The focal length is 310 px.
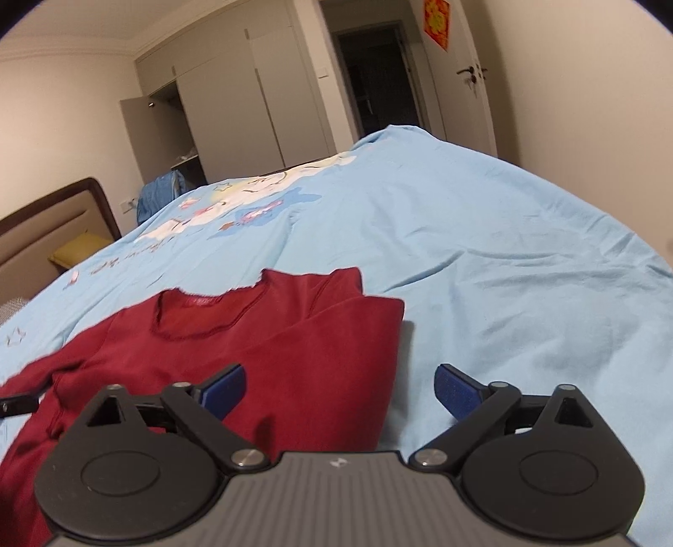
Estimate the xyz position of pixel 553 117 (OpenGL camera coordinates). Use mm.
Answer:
(1258, 1023, -1296)

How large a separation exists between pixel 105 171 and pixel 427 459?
3.001 m

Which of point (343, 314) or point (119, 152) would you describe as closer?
point (343, 314)

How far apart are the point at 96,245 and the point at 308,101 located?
203.2 centimetres

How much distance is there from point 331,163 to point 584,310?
112.9 centimetres

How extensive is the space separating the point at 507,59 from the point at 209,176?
9.188 ft

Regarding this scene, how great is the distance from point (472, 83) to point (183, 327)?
212.8 cm

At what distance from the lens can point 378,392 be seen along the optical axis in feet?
0.527

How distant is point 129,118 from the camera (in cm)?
217.8

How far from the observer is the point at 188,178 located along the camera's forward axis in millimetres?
2793

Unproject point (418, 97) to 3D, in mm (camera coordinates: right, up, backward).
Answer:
(1026, 2521, -3405)

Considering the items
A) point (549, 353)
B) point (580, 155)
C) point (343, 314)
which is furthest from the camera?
point (580, 155)

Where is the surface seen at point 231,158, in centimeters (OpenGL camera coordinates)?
(-101.9, 124.7, -263.4)

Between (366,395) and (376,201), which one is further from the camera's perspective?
(376,201)

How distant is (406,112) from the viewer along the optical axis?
3.618 meters

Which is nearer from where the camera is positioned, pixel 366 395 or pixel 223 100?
pixel 366 395

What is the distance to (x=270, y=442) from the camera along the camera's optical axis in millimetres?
149

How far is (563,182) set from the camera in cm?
145.5

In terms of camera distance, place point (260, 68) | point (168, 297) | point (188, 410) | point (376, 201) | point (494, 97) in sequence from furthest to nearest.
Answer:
point (260, 68) → point (494, 97) → point (376, 201) → point (168, 297) → point (188, 410)

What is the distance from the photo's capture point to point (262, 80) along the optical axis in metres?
2.246

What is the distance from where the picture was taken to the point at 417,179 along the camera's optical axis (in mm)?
518

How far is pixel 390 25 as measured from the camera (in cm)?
282.3

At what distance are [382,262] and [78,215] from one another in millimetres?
2262
